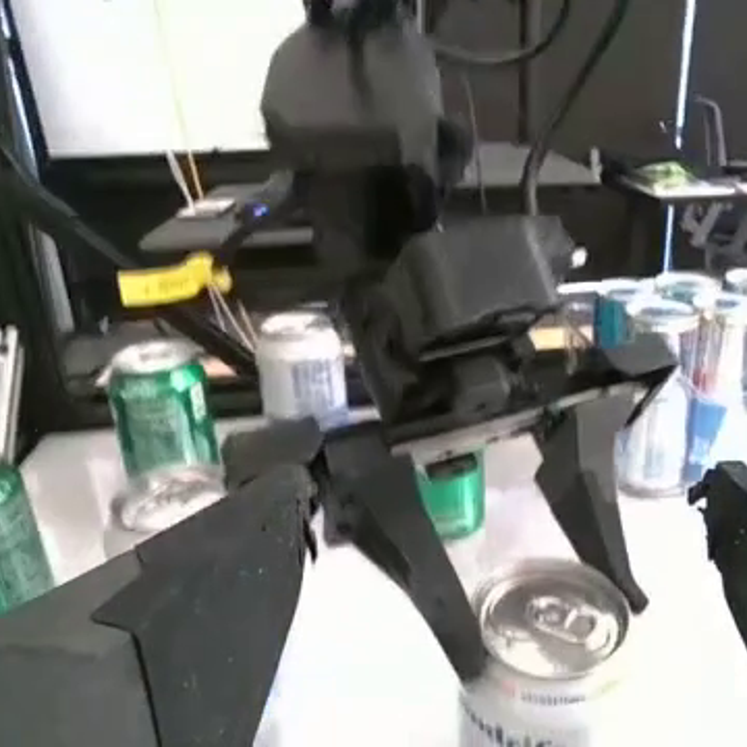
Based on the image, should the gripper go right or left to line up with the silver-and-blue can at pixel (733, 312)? right
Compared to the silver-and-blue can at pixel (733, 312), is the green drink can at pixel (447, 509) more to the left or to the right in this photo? left
